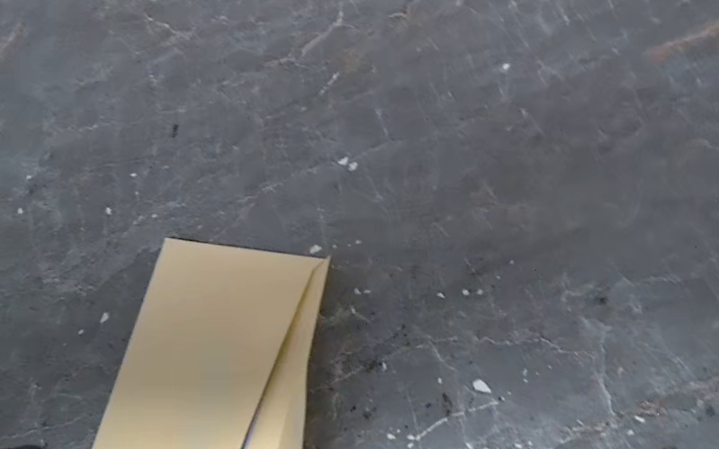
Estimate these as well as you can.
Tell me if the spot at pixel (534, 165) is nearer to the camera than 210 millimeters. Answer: no
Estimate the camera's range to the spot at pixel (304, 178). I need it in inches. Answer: 14.9
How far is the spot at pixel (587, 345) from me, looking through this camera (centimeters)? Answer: 27.9
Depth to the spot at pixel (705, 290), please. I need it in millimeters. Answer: 268
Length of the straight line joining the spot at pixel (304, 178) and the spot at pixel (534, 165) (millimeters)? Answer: 138
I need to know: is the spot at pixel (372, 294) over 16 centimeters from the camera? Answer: yes
